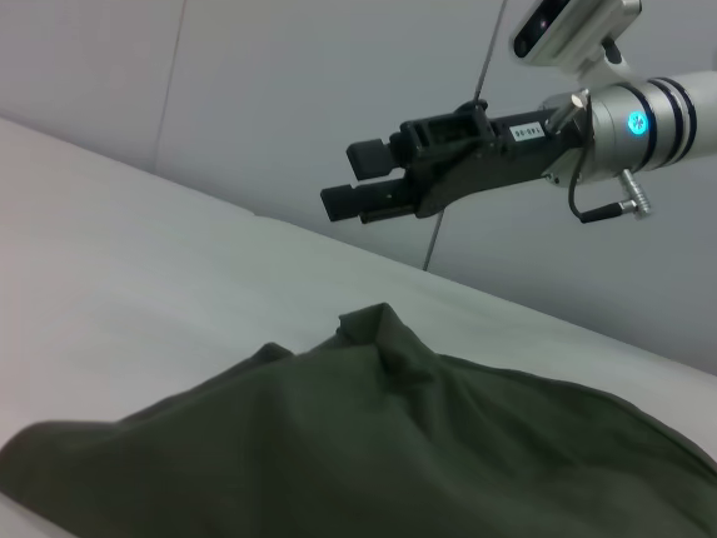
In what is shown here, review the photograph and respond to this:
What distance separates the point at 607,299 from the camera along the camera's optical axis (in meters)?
0.817

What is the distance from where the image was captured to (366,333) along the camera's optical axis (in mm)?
413

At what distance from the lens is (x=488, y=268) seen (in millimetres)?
859

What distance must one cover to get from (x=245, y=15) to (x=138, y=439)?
75.9 cm

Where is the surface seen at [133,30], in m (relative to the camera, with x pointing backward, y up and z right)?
(-0.980, 0.307, -0.289)

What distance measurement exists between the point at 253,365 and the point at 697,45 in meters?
0.573

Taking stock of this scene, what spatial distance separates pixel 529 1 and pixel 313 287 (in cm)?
39.6

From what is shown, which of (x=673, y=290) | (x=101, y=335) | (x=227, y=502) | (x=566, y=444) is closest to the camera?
(x=227, y=502)

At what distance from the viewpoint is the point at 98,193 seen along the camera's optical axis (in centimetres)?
77.6

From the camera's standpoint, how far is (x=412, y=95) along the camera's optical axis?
2.830ft

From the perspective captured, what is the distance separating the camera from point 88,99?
3.343 ft

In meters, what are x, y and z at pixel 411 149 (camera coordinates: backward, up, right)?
(-0.308, 0.048, 0.021)

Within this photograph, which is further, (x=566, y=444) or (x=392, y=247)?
(x=392, y=247)

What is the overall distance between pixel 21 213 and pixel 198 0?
42.7 centimetres

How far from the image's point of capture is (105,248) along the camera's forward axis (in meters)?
0.601

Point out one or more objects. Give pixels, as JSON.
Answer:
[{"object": "shirt", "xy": [388, 474]}]

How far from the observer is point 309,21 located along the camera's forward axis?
2.933 ft

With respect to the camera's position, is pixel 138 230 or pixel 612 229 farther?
pixel 612 229
